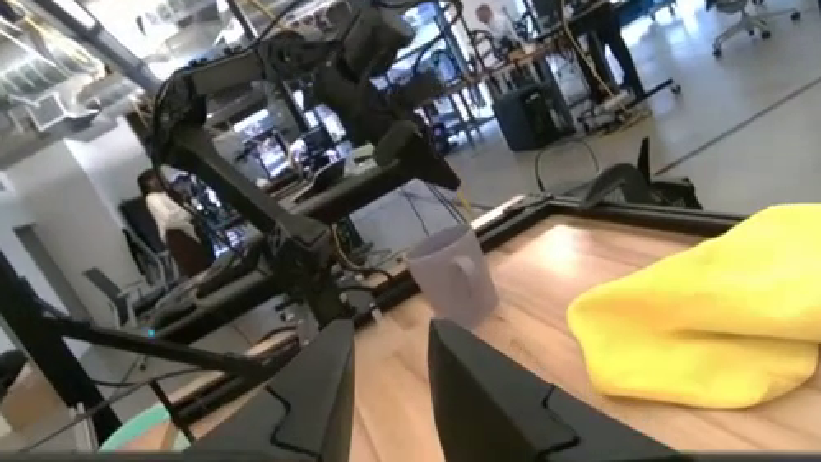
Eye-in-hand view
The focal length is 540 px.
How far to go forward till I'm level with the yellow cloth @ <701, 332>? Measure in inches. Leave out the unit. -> 9.5
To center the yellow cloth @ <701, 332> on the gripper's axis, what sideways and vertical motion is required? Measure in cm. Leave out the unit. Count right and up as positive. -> 24.3, -13.4
